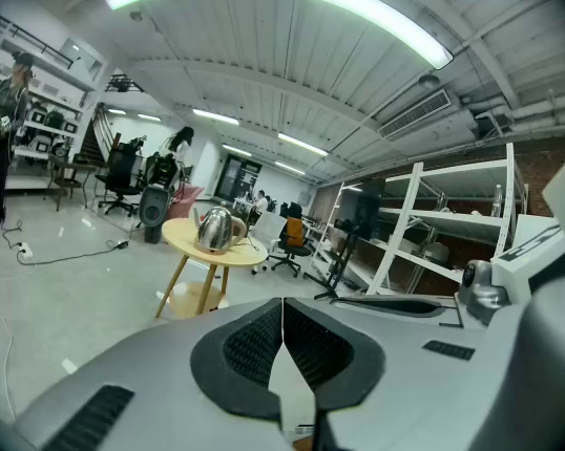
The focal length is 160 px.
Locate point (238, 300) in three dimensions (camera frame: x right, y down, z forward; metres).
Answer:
(-0.438, 0.763, 1.497)

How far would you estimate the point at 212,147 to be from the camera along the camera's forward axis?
5033 millimetres

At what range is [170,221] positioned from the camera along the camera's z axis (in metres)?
0.780

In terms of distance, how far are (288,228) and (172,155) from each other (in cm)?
196.8

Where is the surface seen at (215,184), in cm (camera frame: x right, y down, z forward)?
(-255.6, -158.5, 569.5)

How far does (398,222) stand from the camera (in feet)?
4.775

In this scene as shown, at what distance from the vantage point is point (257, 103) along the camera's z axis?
111.76 inches

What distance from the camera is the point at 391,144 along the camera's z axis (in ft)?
6.970

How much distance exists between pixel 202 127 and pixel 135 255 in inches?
196.36

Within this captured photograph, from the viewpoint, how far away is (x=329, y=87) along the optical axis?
1823mm

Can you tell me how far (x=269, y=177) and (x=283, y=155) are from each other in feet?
3.184

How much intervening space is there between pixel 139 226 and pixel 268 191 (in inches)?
173.34

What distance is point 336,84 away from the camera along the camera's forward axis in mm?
1702

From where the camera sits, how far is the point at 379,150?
9.498ft

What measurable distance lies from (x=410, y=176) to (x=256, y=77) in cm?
256.4

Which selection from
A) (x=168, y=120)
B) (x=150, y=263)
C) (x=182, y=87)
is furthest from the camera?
(x=168, y=120)

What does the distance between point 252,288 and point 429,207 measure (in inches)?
100.75

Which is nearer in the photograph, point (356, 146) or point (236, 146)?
point (356, 146)

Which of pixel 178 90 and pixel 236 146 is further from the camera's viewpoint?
pixel 236 146

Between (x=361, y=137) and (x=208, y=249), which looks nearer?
(x=208, y=249)

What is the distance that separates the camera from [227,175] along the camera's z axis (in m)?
5.554

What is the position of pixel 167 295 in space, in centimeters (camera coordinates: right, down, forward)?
(-73.0, 45.1, 83.8)

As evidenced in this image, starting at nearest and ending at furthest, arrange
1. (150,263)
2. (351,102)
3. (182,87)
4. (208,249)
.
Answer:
(208,249)
(150,263)
(351,102)
(182,87)
